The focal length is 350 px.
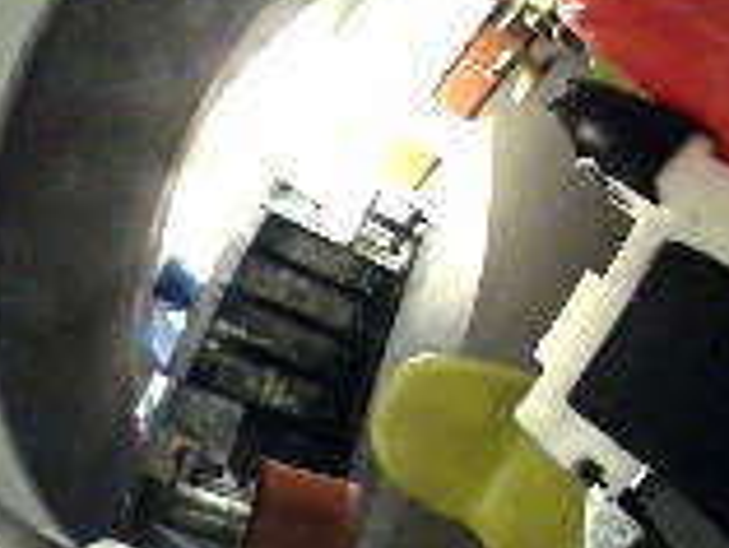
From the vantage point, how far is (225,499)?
4543 mm

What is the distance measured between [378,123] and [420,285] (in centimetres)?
241.1

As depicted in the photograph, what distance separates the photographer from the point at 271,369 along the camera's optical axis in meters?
3.632

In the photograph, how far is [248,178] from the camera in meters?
4.161

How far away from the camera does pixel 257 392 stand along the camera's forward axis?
358.1cm

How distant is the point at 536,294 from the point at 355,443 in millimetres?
2497

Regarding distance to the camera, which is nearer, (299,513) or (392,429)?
(392,429)

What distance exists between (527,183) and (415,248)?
166.5 centimetres

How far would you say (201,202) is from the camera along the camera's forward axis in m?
4.053

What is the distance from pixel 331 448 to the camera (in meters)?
3.597

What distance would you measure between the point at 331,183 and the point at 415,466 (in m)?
4.205

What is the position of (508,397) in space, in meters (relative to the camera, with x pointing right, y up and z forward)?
(0.364, -0.320, 0.831)

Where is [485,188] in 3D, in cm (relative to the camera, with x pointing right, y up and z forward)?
(113.2, 87.2, 333.8)

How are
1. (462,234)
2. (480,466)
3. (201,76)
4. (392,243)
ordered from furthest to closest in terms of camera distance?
(392,243)
(462,234)
(201,76)
(480,466)

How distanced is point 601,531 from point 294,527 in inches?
111.34

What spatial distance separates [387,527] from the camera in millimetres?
2113

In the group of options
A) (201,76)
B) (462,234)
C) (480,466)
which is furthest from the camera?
(462,234)

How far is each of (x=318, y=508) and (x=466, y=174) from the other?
3798mm

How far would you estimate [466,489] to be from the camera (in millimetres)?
841

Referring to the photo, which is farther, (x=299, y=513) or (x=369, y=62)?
(x=369, y=62)

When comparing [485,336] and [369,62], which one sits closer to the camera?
[485,336]

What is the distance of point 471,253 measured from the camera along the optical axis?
2.852 meters

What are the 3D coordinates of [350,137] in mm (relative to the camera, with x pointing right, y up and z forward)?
(-244, 1786, 4690)
